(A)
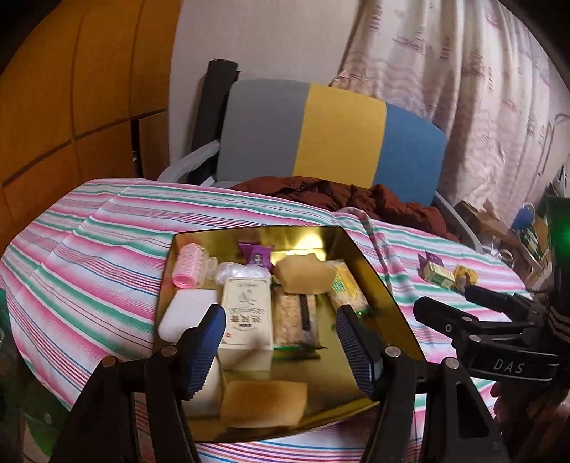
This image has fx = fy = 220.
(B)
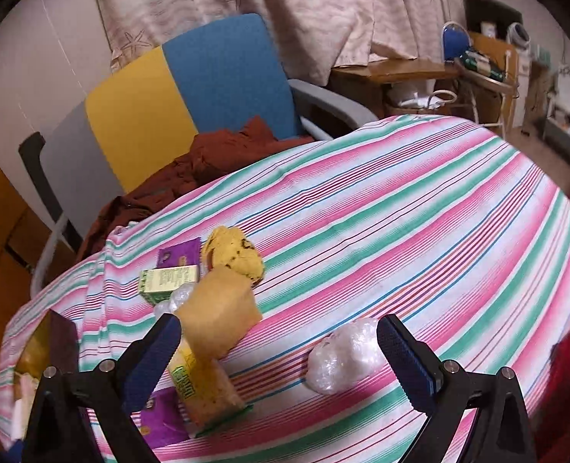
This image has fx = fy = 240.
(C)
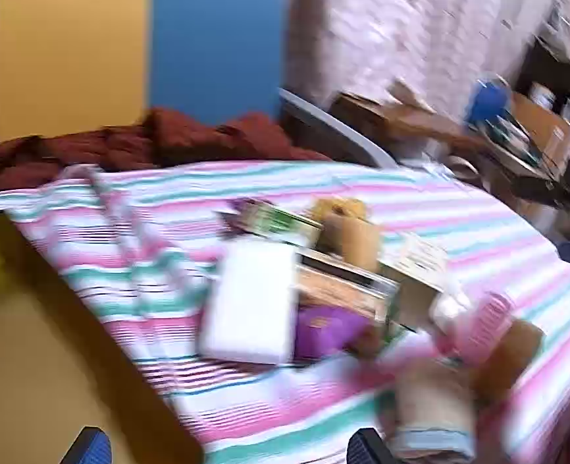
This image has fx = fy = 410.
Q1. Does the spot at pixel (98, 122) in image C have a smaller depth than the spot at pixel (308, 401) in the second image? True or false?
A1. False.

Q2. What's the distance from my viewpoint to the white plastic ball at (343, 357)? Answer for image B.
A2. 14.6 centimeters.

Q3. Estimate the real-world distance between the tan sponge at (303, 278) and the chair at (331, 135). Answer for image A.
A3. 83.2 centimeters.

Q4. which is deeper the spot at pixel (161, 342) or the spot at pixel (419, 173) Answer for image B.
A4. The spot at pixel (419, 173).

